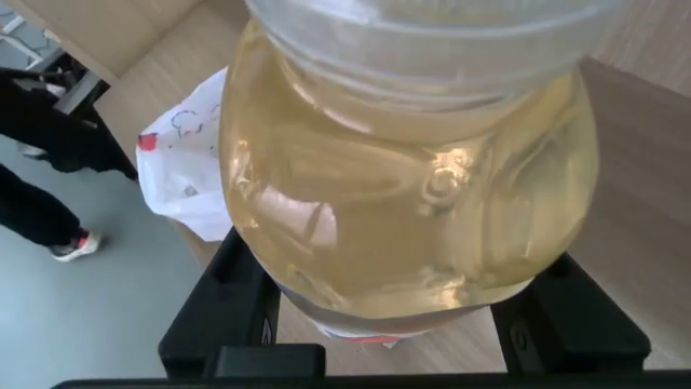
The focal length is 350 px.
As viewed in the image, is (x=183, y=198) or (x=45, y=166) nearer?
(x=183, y=198)

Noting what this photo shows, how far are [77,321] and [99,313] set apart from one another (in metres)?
0.101

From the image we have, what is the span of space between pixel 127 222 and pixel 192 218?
4.431ft

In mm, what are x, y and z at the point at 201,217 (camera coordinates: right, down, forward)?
(-151, 27, 371)

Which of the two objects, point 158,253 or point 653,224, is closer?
point 653,224

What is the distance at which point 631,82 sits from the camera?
1.162 feet

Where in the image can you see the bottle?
[433,185]

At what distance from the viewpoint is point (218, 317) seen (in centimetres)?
7.4

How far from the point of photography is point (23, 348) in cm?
134.0

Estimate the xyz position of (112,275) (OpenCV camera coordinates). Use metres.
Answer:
(-0.921, 0.331, 1.387)

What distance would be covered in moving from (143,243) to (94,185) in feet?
1.587

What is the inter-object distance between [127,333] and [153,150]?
1.160 metres

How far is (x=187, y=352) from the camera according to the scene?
0.068 metres

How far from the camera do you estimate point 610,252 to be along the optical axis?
30.3 cm

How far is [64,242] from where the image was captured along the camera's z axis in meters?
1.363

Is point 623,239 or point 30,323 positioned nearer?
point 623,239

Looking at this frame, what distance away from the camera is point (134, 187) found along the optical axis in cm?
157.1

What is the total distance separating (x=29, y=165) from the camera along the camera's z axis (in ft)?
5.984
